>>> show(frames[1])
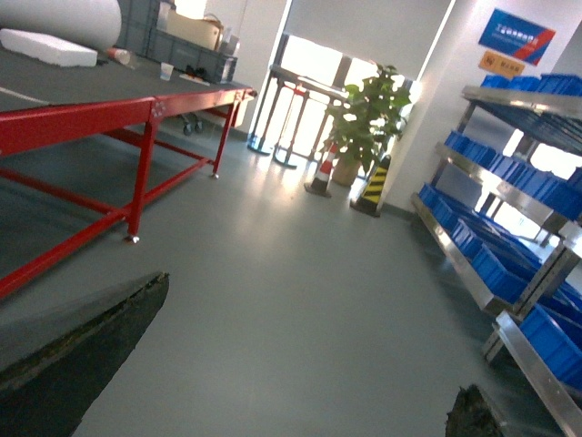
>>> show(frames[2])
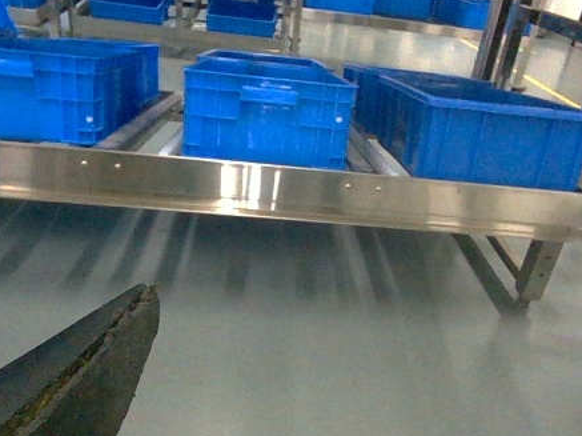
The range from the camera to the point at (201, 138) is 100 centimeters.
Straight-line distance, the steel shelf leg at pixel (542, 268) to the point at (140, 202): 91 centimeters.
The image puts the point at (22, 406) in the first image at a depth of 6 centimeters.
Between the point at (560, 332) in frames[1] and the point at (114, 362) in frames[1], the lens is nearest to the point at (114, 362) in frames[1].
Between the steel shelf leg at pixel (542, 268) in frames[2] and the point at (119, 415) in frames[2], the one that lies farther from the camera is the steel shelf leg at pixel (542, 268) in frames[2].
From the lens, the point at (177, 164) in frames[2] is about 91 centimeters away.
